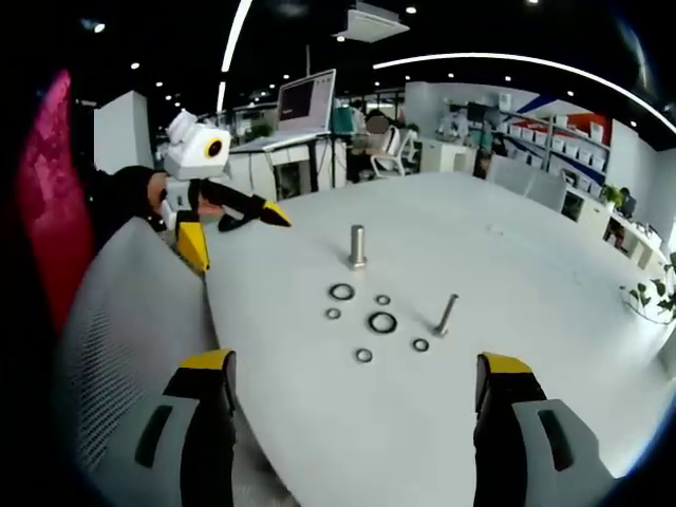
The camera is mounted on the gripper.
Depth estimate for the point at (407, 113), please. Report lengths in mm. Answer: approx. 3526 millimetres
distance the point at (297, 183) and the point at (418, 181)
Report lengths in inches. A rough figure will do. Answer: approx. 81 inches
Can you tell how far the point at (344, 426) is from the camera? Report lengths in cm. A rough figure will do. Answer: approx. 15 centimetres
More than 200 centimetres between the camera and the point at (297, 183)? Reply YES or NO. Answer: YES
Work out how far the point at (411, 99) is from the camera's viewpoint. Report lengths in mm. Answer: approx. 3369 millimetres
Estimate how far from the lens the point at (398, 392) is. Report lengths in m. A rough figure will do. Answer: approx. 0.18 metres
